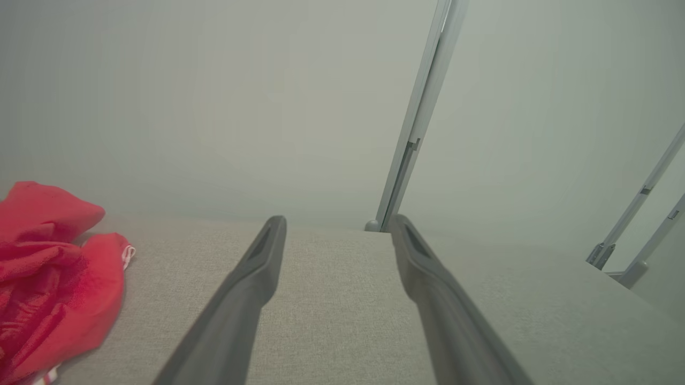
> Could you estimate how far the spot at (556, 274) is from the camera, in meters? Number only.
0.478
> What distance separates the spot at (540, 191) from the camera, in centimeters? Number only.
88.3
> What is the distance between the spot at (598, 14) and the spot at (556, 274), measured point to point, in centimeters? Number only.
70.4
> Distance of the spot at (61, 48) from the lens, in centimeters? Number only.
47.7
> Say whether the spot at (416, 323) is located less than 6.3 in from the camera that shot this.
no
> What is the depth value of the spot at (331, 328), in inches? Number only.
10.7
